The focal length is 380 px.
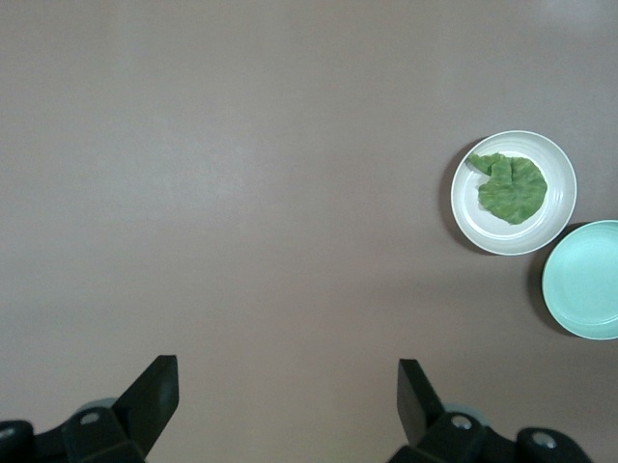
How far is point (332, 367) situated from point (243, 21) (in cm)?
59.8

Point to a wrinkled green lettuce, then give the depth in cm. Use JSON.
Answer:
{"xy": [512, 188], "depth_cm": 60.0}

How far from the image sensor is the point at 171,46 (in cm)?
60.8

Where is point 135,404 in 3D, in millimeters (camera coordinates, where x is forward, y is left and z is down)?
(115, 55, 52)

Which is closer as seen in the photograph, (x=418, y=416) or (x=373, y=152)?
(x=418, y=416)

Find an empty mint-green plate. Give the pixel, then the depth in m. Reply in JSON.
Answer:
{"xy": [584, 280], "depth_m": 0.621}

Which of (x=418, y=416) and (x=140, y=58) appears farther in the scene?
(x=140, y=58)

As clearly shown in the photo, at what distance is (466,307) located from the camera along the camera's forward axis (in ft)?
2.095

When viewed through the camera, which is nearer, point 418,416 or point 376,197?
point 418,416

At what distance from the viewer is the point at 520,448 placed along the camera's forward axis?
0.096 metres

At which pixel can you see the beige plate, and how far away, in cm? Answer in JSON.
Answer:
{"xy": [463, 208], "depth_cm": 60.9}

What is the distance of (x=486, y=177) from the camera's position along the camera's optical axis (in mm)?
605

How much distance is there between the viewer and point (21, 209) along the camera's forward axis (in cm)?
64.2

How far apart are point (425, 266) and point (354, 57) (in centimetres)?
36.4

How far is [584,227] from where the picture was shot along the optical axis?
595 millimetres

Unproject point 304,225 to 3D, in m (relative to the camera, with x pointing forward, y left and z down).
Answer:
(0.631, 0.012, -0.018)

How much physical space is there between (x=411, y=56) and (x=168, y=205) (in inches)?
18.54

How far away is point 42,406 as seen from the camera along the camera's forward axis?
0.678 meters

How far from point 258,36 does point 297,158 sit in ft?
0.679

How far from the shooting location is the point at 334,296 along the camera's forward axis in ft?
2.109
